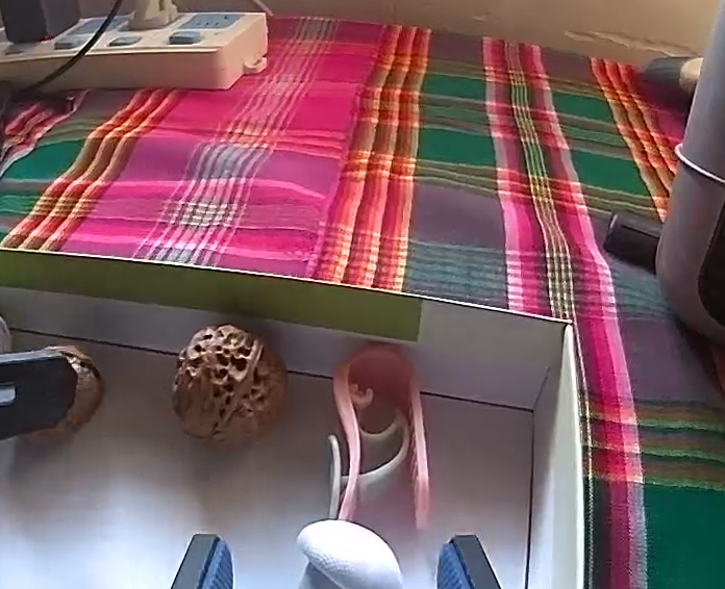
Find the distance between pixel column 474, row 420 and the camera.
It's roughly 6.7 inches from the lens.
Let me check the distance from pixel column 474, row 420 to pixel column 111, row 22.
Estimated: 14.3 inches.
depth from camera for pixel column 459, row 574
Its depth is about 3.9 inches.
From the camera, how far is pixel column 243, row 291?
Looks like 6.5 inches.
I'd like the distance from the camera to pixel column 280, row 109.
12.7 inches or so.
